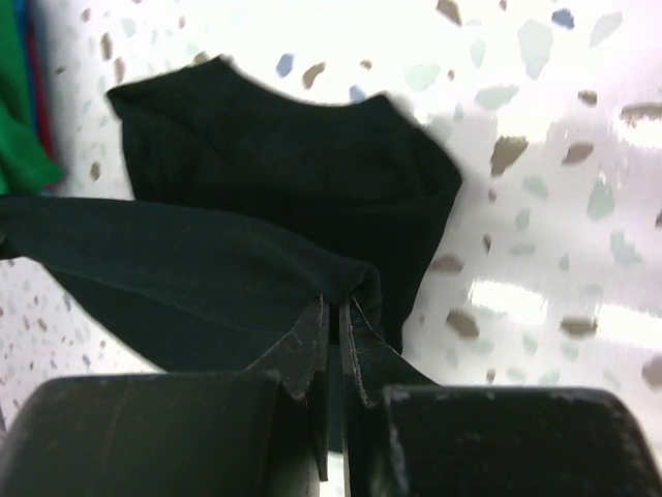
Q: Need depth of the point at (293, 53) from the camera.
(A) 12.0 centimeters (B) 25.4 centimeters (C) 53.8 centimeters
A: B
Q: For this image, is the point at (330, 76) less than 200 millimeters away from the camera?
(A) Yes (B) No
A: B
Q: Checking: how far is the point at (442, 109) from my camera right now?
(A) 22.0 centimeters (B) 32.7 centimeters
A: A
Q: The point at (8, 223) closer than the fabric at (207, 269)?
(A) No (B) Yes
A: A
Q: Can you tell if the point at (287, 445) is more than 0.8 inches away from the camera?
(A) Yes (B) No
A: A
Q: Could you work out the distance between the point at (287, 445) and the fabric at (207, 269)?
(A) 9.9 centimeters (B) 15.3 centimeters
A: B
